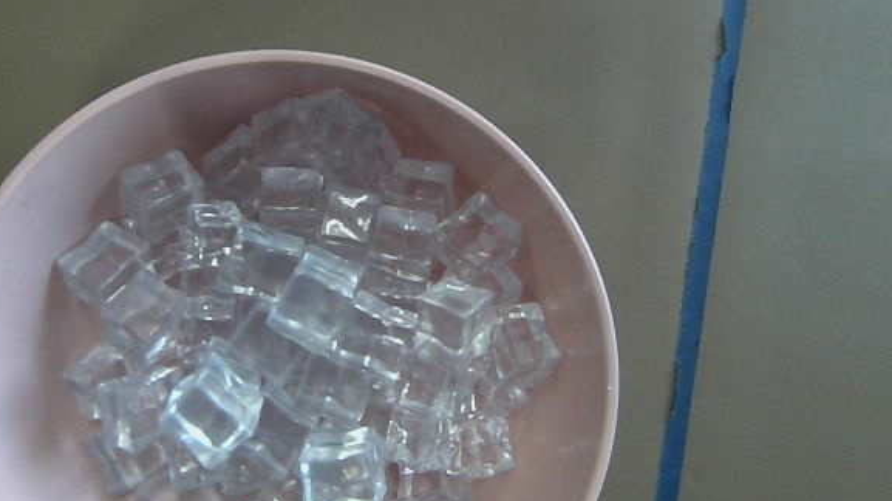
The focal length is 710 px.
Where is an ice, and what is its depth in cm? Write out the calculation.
Location: (340, 463)
Opposite edges: (302, 478), (383, 469)
Size in pixels = √((383 − 302)² + (478 − 469)²) = 81 px
Physical size ≈ 2.9 cm
Depth = focal length × physical size / size in pixels = 710 × 2.9 / 81 = 25.4 cm
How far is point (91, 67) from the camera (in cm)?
30.4
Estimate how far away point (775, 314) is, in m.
0.318
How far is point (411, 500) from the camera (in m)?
0.262
